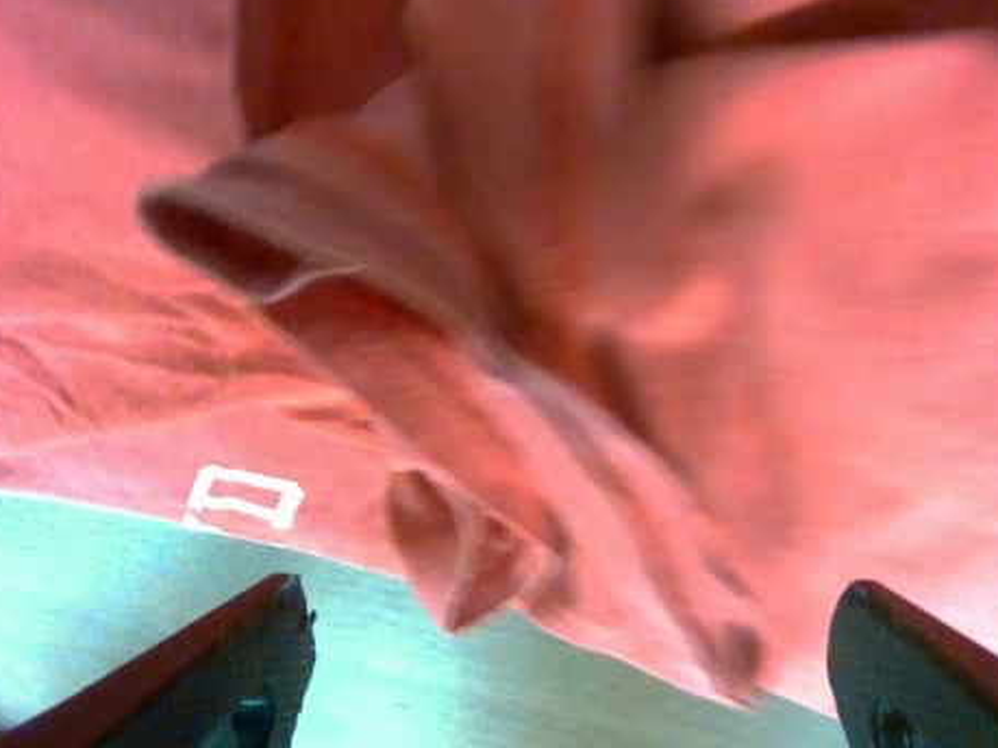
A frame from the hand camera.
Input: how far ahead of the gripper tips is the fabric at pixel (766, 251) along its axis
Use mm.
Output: 75
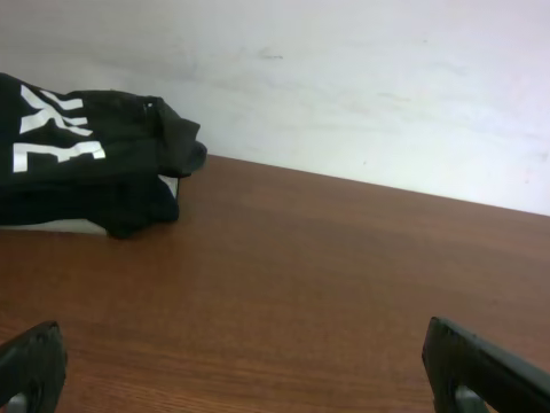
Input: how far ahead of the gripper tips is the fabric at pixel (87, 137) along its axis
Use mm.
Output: 325
